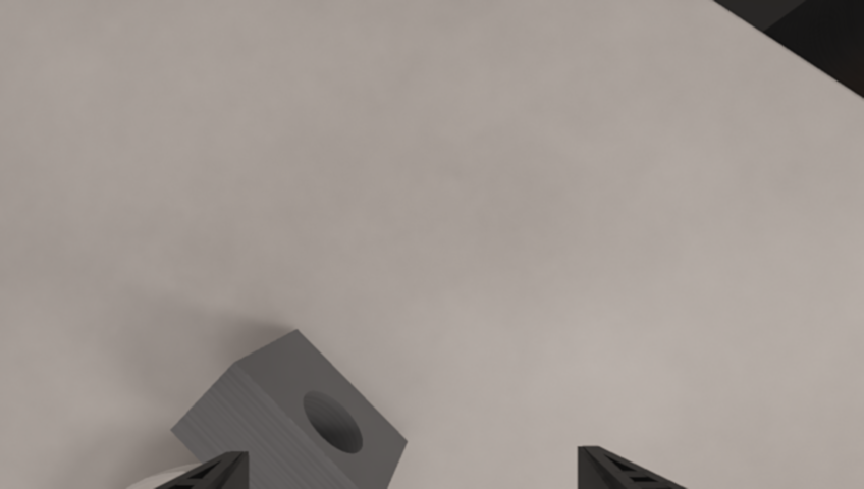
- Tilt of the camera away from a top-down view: 8°
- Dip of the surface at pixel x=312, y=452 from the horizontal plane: 1°
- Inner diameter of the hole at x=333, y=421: 3.6 cm
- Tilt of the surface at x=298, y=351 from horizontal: 90°
